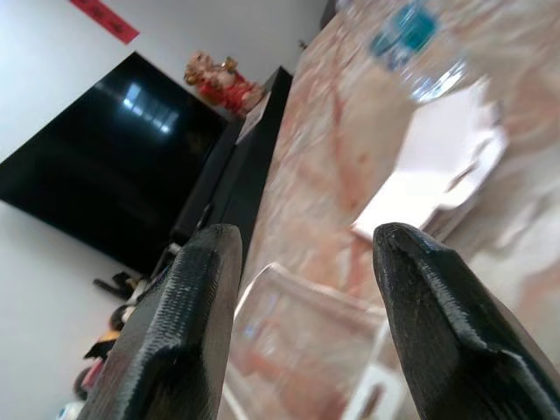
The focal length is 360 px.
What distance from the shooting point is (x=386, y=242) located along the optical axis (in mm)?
93

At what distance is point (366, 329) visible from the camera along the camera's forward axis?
0.710 ft

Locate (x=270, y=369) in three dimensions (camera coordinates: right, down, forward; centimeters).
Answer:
(-0.9, 12.0, 26.9)

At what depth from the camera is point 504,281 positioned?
170 mm

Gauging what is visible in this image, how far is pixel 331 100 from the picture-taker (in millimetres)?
519

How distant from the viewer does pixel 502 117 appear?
0.758 ft

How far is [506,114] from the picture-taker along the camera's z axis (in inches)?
9.06

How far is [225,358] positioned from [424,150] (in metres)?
0.216

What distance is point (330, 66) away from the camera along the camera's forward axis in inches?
24.42

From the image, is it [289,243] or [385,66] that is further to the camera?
[289,243]

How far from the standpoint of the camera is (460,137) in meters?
0.207

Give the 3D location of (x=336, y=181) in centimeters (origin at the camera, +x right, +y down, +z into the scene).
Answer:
(5.5, -3.0, 36.6)

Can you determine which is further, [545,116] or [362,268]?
[362,268]

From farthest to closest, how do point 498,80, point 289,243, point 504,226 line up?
1. point 289,243
2. point 498,80
3. point 504,226

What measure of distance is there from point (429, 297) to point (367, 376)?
140 millimetres

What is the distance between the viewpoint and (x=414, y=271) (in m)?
0.074

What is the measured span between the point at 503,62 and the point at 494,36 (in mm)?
43

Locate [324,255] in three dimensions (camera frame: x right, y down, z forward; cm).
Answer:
(3.5, 3.8, 30.6)

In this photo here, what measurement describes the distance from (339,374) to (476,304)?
0.172 meters

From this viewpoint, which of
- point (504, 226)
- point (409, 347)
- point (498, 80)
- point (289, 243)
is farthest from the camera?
point (289, 243)

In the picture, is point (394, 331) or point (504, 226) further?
point (504, 226)

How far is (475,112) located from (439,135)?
0.111 ft

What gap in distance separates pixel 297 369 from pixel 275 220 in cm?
21.7
